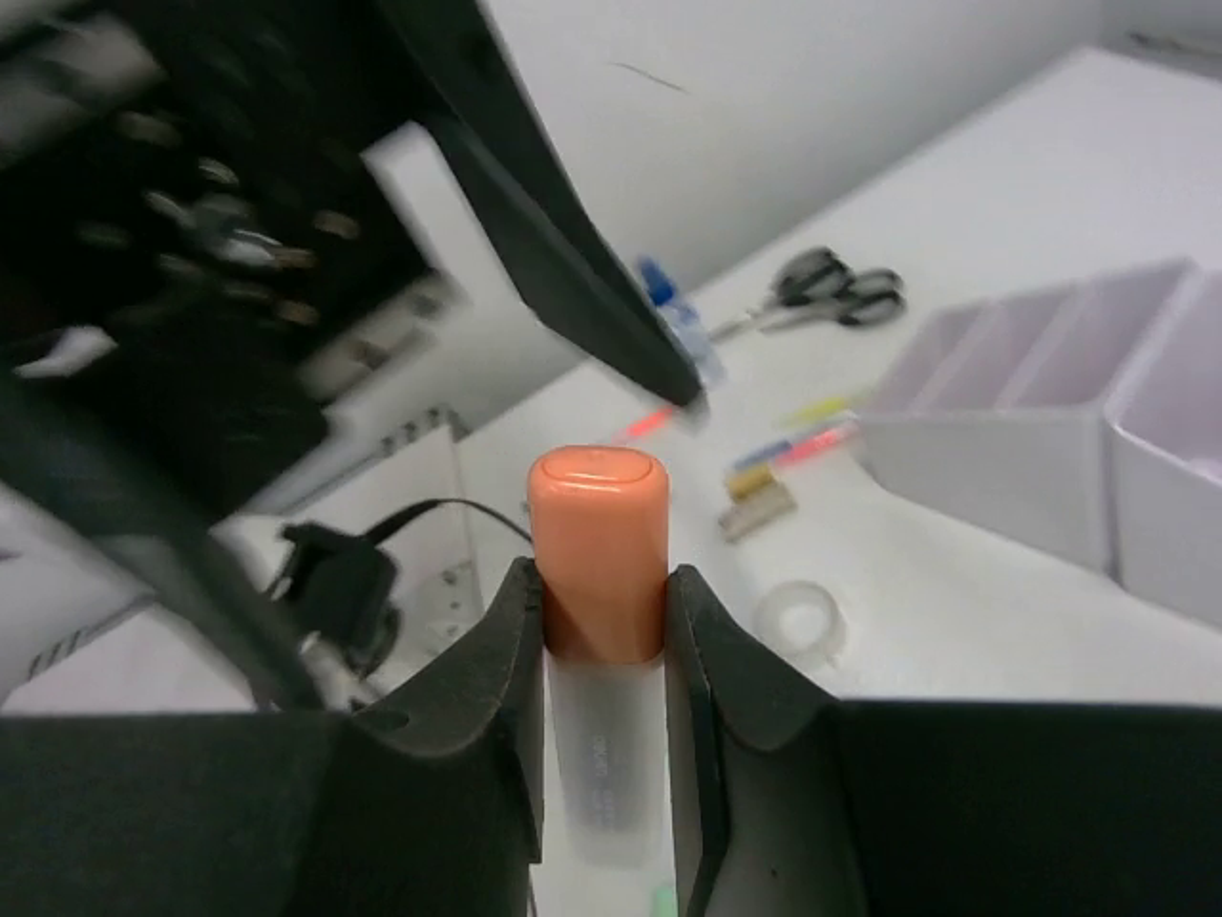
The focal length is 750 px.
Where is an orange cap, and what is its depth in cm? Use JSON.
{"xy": [600, 497], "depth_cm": 11.8}
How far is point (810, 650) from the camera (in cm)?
43.2
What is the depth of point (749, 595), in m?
0.48
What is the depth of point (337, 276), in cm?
16.7
